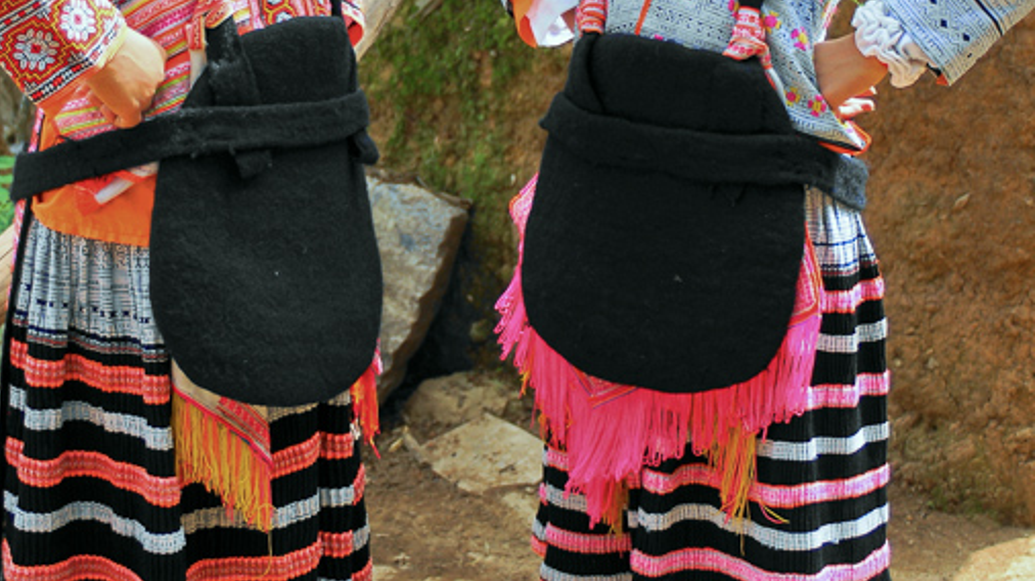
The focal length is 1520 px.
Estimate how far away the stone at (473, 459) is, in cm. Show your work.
Endpoints: (421, 460), (541, 441)
Physical size ≈ 28.5 cm
Apparent size = √((541 − 421)² + (460 − 441)²) = 121 px
Depth = focal length × physical size / apparent size = 1520 × 28.5 / 121 = 358.0 cm
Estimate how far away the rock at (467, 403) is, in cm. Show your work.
Endpoints: (404, 424), (517, 386)
Physical size ≈ 29.6 cm
Apparent size = √((517 − 404)² + (424 − 386)²) = 119 px
Depth = focal length × physical size / apparent size = 1520 × 29.6 / 119 = 378.1 cm
